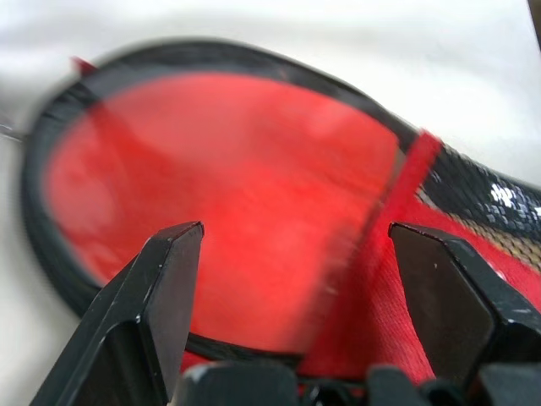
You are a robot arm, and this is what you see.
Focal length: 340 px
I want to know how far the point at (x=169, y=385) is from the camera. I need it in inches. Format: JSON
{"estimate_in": 2.8}
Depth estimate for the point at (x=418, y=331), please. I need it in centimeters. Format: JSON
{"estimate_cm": 8.6}
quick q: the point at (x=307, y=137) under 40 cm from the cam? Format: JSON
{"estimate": true}
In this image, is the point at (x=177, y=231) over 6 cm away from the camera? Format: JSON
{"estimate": true}
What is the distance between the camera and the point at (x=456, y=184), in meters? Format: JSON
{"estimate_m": 0.141}
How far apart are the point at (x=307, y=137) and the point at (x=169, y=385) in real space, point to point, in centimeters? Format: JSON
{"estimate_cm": 13.0}
